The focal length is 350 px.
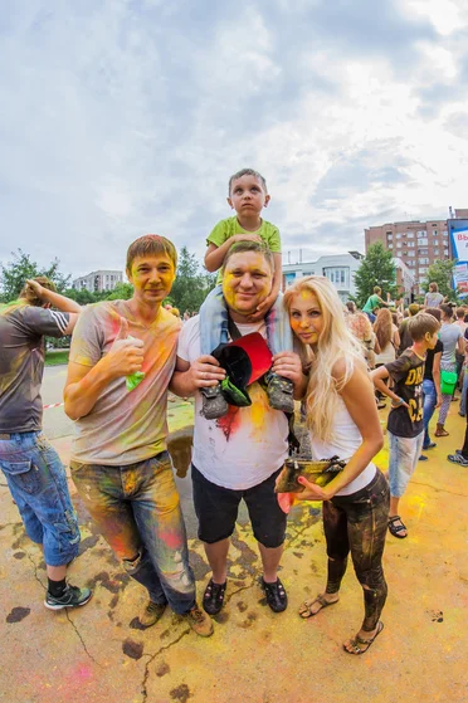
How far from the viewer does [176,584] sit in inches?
80.6

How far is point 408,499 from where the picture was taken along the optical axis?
3537mm

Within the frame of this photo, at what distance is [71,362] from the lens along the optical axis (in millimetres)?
1817

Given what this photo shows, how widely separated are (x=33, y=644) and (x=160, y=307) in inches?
83.2

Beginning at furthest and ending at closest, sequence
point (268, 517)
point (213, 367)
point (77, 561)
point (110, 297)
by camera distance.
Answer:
point (110, 297) → point (77, 561) → point (268, 517) → point (213, 367)

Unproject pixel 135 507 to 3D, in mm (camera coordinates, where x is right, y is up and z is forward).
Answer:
(-568, -895, 2055)

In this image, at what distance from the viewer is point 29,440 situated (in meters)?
2.28

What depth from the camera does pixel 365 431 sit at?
1.77m

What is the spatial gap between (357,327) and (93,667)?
537cm

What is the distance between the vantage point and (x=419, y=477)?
401cm

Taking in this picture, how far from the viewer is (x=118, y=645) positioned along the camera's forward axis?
6.85ft

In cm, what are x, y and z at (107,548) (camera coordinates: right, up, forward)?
(-104, -162, 294)

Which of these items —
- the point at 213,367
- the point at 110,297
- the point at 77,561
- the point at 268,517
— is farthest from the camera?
the point at 110,297

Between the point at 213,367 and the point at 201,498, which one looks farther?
the point at 201,498

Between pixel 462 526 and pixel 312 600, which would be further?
pixel 462 526

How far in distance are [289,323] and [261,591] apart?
190 centimetres

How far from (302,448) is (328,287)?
2388 mm

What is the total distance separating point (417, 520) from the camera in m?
3.20

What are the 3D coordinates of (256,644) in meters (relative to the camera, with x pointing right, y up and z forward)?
(0.13, -1.68, 2.06)

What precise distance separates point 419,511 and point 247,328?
2706 millimetres

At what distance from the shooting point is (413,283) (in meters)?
69.2

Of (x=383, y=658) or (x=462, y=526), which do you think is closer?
(x=383, y=658)

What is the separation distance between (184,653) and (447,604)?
168 centimetres
